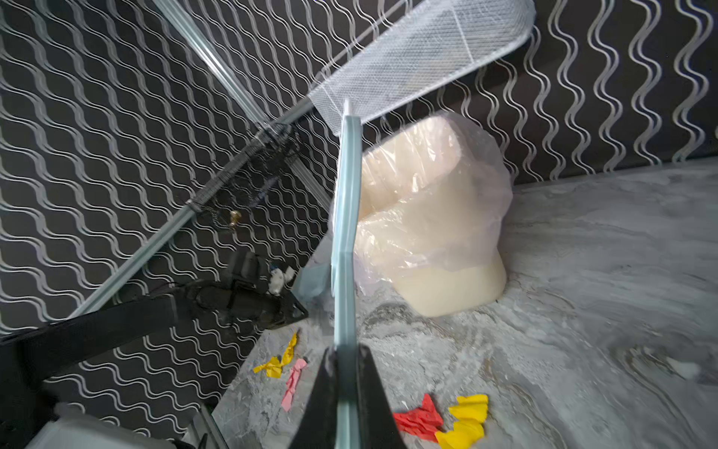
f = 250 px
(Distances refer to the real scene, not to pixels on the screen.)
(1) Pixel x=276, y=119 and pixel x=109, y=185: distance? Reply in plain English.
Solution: From pixel x=276, y=119 to pixel x=109, y=185 it is 0.480 m.
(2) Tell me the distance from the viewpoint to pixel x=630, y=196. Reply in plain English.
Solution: The distance from the camera to pixel x=630, y=196 is 0.412 m.
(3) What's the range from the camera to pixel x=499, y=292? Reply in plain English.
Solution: The distance from the camera to pixel x=499, y=292 is 0.423 m.
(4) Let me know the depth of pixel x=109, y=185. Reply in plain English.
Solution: The distance from the camera to pixel x=109, y=185 comes out to 0.616 m.
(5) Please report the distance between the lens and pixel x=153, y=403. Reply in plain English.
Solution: From where the picture was taken, pixel x=153, y=403 is about 0.648 m away.
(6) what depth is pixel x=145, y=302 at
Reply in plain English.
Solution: In camera coordinates, pixel x=145, y=302 has a depth of 0.405 m.
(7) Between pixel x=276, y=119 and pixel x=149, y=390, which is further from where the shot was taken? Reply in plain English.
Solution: Between pixel x=149, y=390 and pixel x=276, y=119, the greater distance from the camera belongs to pixel x=276, y=119.
